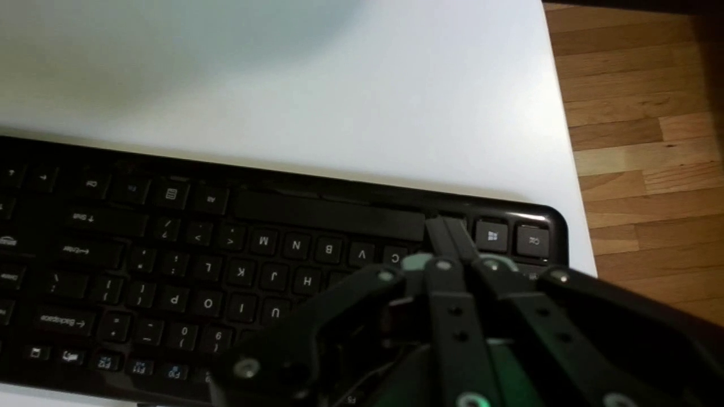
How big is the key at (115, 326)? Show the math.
Actual size: about 1.6 cm
Endpoints: (99, 325), (129, 328)
Size in pixels = sqrt((129 - 99)^2 + (328 - 325)^2) = 30 px
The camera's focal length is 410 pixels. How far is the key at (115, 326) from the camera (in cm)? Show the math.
Depth = focal length * actual size / size in pixels = 410 * 1.6 / 30 = 21.9 cm
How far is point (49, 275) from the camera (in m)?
0.23
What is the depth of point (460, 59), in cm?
27.5
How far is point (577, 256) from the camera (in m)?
0.25
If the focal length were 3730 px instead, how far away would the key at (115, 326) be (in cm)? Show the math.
Depth = focal length * actual size / size in pixels = 3730 * 1.6 / 30 = 198.9 cm
